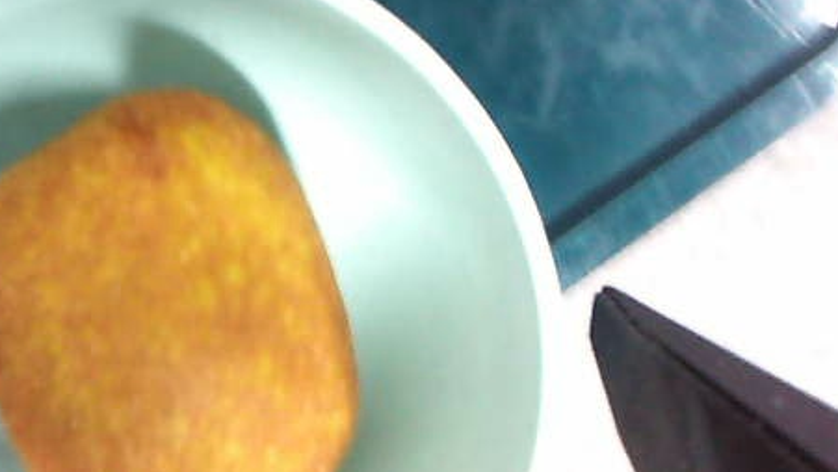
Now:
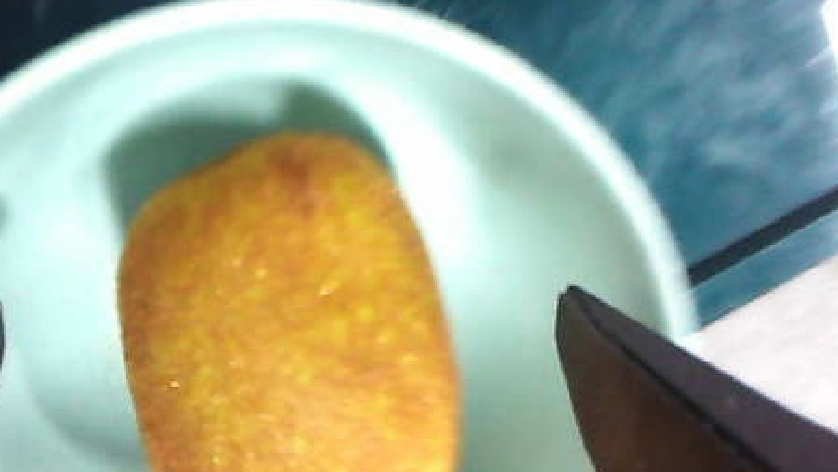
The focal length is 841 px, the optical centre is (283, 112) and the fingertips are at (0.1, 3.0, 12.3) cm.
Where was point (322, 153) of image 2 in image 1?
[169, 108]
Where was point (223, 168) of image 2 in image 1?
[62, 140]
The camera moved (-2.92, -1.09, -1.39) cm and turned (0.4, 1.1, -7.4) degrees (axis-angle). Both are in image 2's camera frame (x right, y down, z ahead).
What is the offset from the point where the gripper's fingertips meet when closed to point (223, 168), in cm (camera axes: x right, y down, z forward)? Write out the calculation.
Same point in image 1: (62, 140)
Lens distortion: small
With the camera's turn undone = (62, 140) rotated by (-0.4, -1.1, 7.4) degrees = (43, 116)
Parallax in x = 43 - 223 = -180 px
Pixels from centre = 43 - 283 = -240 px
Depth = (focal length · move right - pixels from centre · move ahead) / parallax = (841 · (-2.92) - (-240) · (-1.39)) / (-180) = (-2455.72 - 333.6) / (-180) = -2789.32 / (-180) = 15.5 cm
Right of the camera = (x - centre x) · depth / focal length = (223 - 283) · 15.5 / 841 = -1.1 cm
Down from the camera = (y - centre y) · depth / focal length = (168 - 112) · 15.5 / 841 = 1.0 cm
From the fingertips = (right, down, depth) - fingertips = (-1.1, 1.0, 15.5) - (0.1, 3.0, 12.3) = (-1.2, -2.0, 3.2) cm
Between the fingers? no
